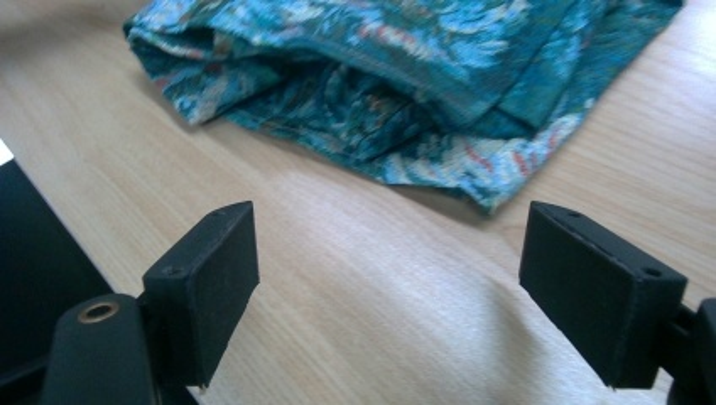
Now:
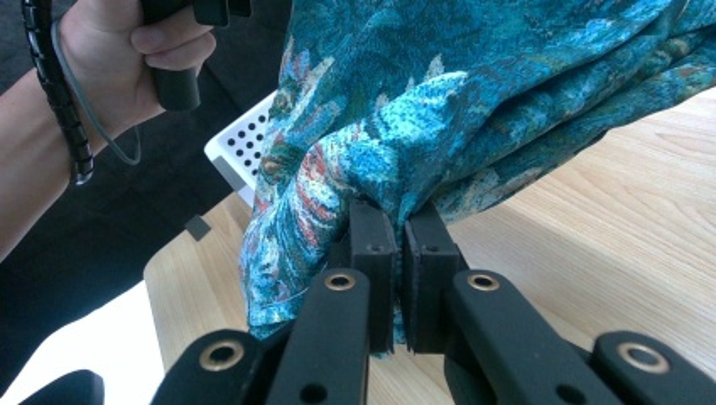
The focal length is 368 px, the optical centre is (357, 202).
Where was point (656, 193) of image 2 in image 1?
out of view
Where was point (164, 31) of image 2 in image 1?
out of view
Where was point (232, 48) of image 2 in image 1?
out of view
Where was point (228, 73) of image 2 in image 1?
out of view
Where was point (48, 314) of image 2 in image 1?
out of view
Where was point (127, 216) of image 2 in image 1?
out of view
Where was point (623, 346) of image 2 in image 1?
on the gripper
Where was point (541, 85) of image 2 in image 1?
out of view
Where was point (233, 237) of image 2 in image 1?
out of view
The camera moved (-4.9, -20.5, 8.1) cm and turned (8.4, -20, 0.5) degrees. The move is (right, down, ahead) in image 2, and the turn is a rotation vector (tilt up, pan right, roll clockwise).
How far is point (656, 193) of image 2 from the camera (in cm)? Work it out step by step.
In image 1: out of view, so can't triangulate
Depth ≈ 23.2 cm
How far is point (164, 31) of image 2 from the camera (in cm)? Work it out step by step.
In image 1: out of view, so can't triangulate
Depth ≈ 20.4 cm
